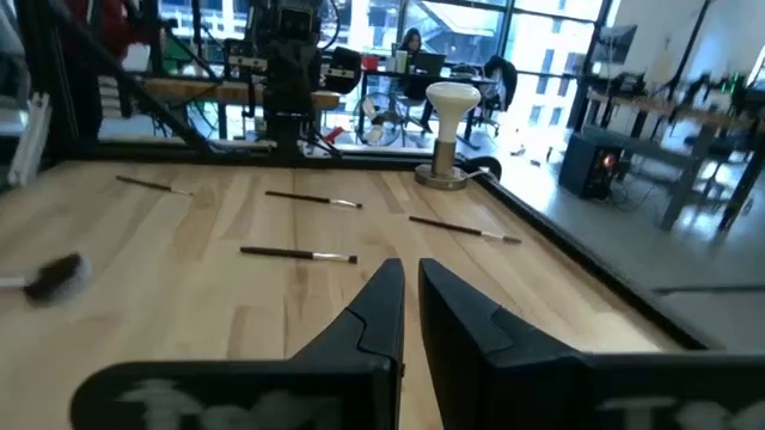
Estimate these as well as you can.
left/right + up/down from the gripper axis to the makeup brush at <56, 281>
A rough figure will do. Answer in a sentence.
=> Shift 30 cm left and 13 cm down.
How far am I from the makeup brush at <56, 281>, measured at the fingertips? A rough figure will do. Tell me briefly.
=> My estimate: 39 cm.
